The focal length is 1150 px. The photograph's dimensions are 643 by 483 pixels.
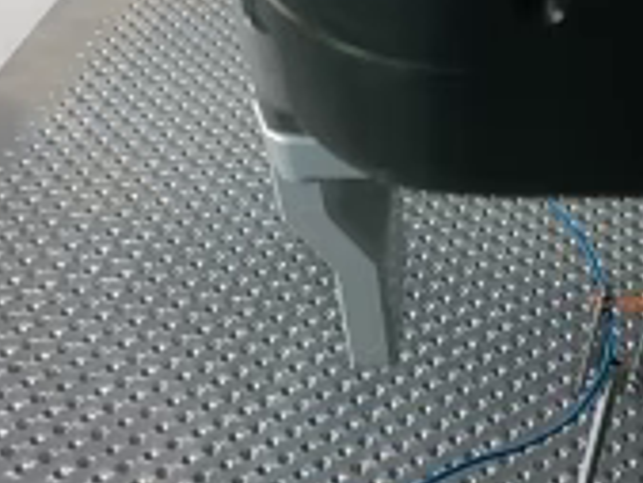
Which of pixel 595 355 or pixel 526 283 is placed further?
pixel 526 283

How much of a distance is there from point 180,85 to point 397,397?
0.368 metres

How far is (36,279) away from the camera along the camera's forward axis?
75.0 centimetres

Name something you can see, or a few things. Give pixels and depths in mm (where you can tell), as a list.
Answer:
- thin post (591, 458): 561 mm
- small clip (629, 302)

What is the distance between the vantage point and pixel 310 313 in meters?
0.729

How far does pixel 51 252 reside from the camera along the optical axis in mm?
770

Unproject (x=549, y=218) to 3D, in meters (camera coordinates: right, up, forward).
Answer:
(0.162, 0.017, 0.814)

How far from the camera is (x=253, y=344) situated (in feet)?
2.321

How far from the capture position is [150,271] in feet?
2.490

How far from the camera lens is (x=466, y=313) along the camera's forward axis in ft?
2.399

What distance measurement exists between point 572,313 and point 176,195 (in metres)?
0.284

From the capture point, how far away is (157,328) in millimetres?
716

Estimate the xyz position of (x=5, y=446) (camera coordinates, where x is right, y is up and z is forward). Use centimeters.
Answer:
(-16.4, -10.9, 64.3)

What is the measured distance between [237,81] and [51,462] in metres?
0.400

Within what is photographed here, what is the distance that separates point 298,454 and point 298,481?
0.061 ft

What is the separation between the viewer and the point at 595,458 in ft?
1.839
